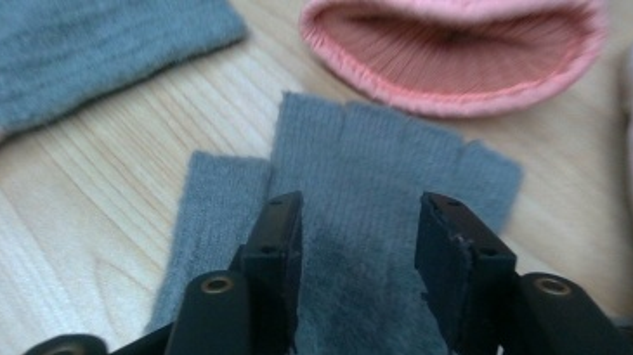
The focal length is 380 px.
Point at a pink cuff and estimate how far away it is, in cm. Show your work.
Pixel: (448, 58)
Opposite edges: (321, 58), (595, 58)
Apparent size = 595 - 321 = 274 px
Actual size ≈ 9.6 cm
Depth = focal length * actual size / apparent size = 380 * 9.6 / 274 = 13.3 cm
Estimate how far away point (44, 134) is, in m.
0.146
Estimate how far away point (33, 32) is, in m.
0.146
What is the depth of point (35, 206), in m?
0.134
